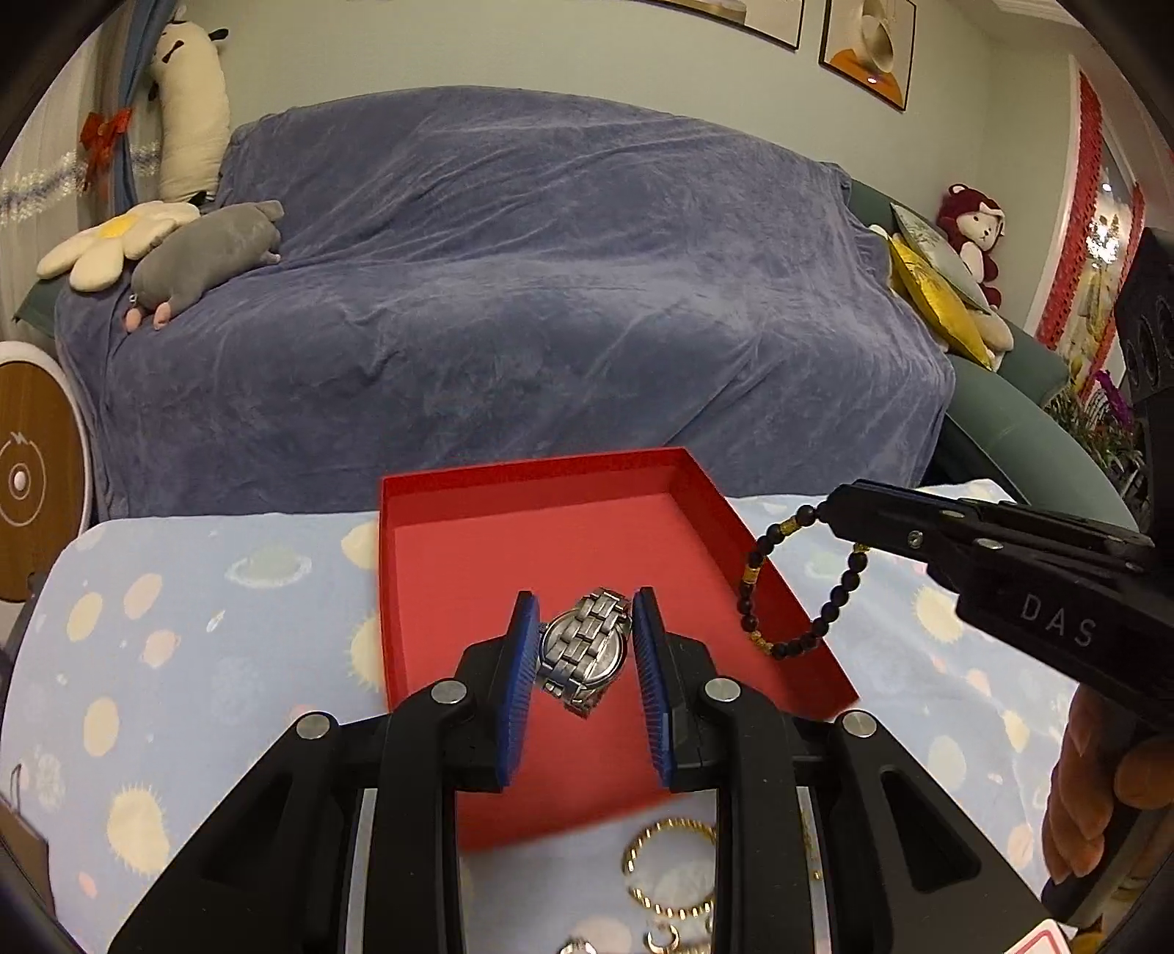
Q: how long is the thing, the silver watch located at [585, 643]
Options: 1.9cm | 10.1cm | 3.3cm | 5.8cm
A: 3.3cm
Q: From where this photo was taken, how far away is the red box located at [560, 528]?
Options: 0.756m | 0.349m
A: 0.349m
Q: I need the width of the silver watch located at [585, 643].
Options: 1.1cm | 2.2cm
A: 2.2cm
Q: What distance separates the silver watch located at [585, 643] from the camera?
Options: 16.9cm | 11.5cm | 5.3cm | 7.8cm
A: 11.5cm
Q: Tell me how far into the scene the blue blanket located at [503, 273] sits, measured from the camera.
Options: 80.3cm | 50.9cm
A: 80.3cm
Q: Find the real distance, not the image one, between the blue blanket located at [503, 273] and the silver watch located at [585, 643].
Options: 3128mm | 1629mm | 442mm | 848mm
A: 848mm
